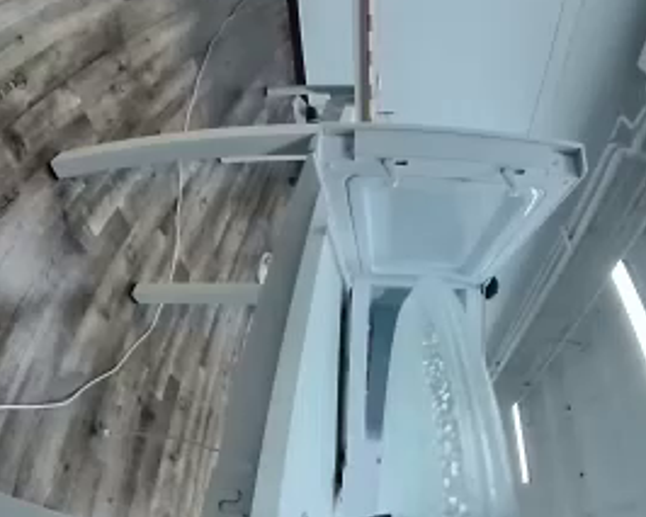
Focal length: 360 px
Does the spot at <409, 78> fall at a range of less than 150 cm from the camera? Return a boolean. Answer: False
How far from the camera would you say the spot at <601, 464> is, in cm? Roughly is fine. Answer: 283 cm
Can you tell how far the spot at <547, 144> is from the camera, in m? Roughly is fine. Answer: 0.28 m
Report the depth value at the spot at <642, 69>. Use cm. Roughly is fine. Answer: 225 cm
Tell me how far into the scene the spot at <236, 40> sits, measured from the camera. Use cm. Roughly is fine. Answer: 176 cm
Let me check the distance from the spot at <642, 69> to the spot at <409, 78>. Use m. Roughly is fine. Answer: 1.98 m
